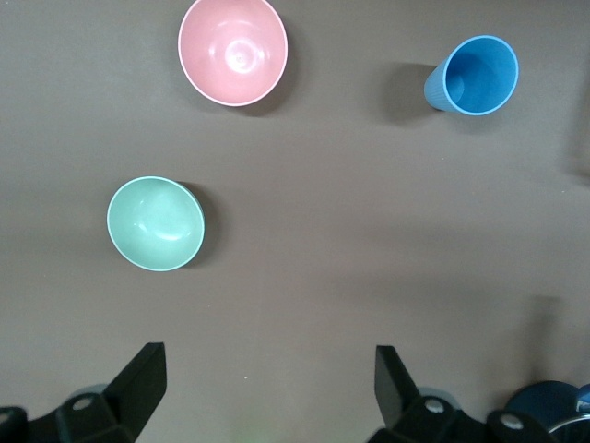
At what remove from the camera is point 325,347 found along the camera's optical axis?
0.591 m

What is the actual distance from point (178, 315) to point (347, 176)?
35.1 centimetres

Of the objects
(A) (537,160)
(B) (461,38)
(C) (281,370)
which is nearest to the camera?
(B) (461,38)

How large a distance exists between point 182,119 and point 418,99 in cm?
33.8

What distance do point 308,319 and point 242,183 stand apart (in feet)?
0.796

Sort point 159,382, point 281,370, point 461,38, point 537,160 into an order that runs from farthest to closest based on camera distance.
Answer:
point 281,370 → point 537,160 → point 461,38 → point 159,382

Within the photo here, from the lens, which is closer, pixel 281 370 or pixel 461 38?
pixel 461 38

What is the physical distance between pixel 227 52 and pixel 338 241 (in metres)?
0.311

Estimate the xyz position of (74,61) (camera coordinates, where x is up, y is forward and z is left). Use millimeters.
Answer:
(227, 496, 313)

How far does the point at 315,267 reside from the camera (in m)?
0.559

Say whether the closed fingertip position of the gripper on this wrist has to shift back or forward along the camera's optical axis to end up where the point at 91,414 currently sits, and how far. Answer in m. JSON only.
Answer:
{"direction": "back", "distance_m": 0.063}

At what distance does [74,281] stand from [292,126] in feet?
1.406

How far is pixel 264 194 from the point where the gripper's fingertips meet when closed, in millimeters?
387

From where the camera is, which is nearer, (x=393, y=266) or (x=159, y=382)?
(x=159, y=382)

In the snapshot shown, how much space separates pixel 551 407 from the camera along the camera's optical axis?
0.545 metres

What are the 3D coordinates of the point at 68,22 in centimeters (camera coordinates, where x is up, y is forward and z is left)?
(27.5, 48.5, 31.4)

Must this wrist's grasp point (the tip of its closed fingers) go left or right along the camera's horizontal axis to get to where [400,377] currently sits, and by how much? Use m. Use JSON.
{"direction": "right", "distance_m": 0.046}

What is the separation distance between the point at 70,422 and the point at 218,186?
0.452m

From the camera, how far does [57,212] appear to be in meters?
0.547

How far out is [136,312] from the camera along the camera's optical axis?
22.94 inches

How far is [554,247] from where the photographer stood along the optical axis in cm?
54.5

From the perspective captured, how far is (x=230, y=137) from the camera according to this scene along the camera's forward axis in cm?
51.7

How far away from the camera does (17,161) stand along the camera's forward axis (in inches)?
20.84

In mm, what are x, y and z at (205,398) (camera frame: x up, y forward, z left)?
(-305, 618, 161)

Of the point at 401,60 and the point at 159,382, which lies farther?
the point at 401,60

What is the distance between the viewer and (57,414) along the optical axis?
102 millimetres

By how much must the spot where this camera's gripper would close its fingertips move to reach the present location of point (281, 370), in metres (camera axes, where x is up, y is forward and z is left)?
(-0.190, 0.439, 0.016)
